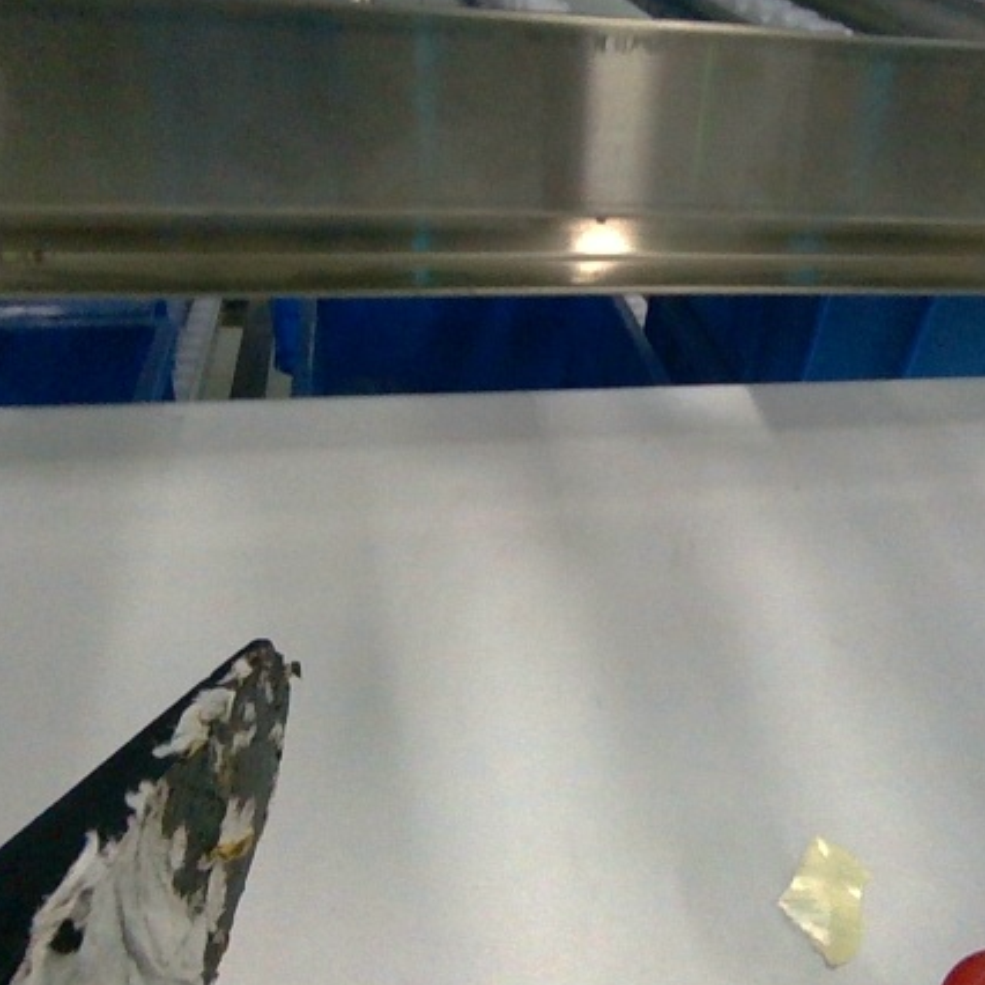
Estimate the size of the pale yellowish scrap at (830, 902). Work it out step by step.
Physical size ≈ 2.9 cm
Endpoints: (810, 940), (855, 859)
Size in the image = √((855 - 810)² + (940 - 859)²) = 93 px
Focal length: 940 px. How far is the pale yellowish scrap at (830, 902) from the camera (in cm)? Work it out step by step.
Depth = focal length × physical size / size in the image = 940 × 2.9 / 93 = 29.3 cm
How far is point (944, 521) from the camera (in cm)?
41.3
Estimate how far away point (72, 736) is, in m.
0.296
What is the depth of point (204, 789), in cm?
8.1
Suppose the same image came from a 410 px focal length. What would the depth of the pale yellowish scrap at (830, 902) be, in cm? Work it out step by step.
Depth = focal length × physical size / size in the image = 410 × 2.9 / 93 = 12.8 cm
